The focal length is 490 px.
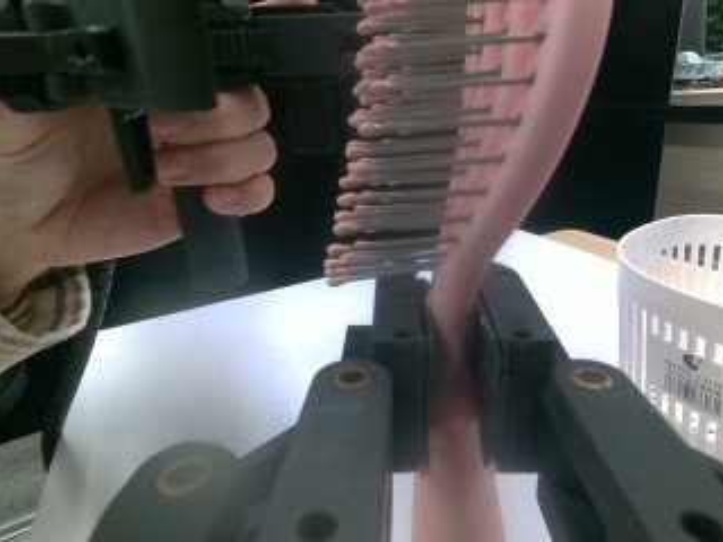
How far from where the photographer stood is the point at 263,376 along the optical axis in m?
0.39

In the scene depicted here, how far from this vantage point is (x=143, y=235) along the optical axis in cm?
21.5

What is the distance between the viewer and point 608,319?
38.5cm

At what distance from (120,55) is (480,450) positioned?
9.9cm

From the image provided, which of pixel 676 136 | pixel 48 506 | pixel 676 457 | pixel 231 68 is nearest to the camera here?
pixel 676 457

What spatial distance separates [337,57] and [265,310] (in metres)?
0.37

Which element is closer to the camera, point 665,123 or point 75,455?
point 75,455

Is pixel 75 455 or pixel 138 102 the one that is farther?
pixel 75 455

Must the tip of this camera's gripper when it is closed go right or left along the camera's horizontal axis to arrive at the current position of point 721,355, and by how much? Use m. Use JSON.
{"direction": "right", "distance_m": 0.134}

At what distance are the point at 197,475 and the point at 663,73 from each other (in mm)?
1375

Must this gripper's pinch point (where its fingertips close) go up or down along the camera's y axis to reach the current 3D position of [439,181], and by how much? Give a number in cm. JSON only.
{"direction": "up", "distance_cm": 2.1}

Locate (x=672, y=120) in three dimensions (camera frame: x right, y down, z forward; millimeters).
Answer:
(756, -367, 1131)

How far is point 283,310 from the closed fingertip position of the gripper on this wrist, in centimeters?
40.7

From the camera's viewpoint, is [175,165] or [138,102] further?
[175,165]

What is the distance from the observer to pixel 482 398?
0.08 m

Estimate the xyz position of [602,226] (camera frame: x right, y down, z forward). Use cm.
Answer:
(66.1, -12.1, 129.7)

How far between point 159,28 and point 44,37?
0.125 feet

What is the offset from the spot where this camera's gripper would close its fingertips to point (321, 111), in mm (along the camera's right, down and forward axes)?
(-33, -68, 81)

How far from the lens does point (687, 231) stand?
0.953ft

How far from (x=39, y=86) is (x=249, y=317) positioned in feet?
1.28

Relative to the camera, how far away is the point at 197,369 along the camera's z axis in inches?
16.57

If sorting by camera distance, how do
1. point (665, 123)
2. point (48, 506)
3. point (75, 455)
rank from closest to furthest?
point (48, 506)
point (75, 455)
point (665, 123)

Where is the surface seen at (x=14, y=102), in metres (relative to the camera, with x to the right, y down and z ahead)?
(-0.084, -0.041, 0.125)

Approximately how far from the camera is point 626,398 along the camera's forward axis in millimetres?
63

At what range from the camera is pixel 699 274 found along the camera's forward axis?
294mm

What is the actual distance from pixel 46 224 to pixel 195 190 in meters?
0.07

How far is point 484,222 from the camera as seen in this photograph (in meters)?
0.07
